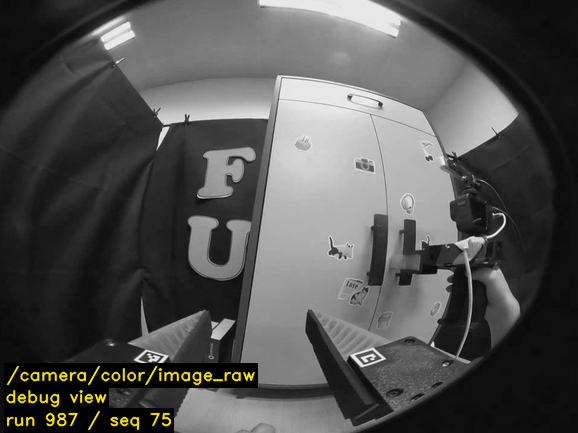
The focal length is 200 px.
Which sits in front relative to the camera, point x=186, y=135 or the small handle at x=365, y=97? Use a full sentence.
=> Of point x=186, y=135 and the small handle at x=365, y=97, the lower depth value goes to the small handle at x=365, y=97.
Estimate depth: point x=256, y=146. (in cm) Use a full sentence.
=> The estimated depth of point x=256, y=146 from the camera is 96.4 centimetres.
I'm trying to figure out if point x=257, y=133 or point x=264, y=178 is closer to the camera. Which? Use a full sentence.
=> In the depth comparison of point x=257, y=133 and point x=264, y=178, the closer one is point x=264, y=178.
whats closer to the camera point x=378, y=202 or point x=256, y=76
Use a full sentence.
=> Comparing point x=378, y=202 with point x=256, y=76, the nearer to the camera is point x=378, y=202.
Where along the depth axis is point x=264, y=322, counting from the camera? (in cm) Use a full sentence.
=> The distance between the lens and point x=264, y=322 is 31.3 centimetres.
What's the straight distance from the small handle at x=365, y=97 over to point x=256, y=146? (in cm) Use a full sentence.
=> The Euclidean distance from the small handle at x=365, y=97 to point x=256, y=146 measures 65.1 centimetres.
